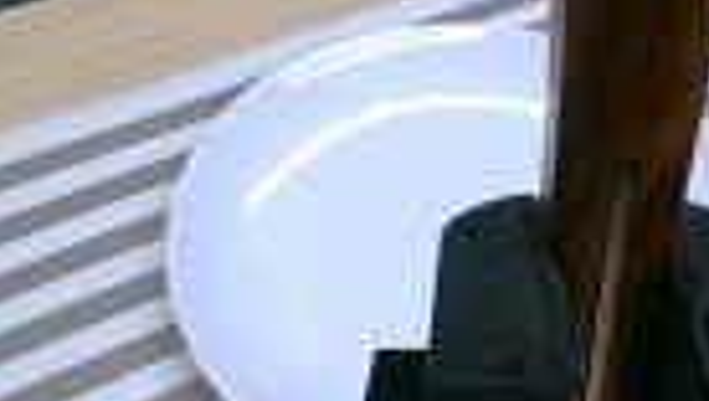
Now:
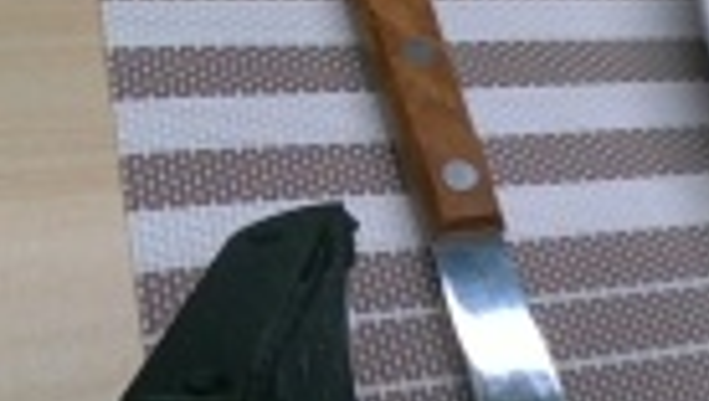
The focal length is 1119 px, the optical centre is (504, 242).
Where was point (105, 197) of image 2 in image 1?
out of view
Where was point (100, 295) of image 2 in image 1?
out of view
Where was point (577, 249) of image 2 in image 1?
out of view
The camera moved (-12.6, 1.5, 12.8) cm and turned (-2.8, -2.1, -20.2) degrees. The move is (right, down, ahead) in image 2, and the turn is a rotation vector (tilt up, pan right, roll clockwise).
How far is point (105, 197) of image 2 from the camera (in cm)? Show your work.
Same point in image 1: out of view, so can't triangulate
Estimated depth ~ 18.1 cm
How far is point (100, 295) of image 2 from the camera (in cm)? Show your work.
Same point in image 1: out of view, so can't triangulate
Estimated depth ~ 17.2 cm
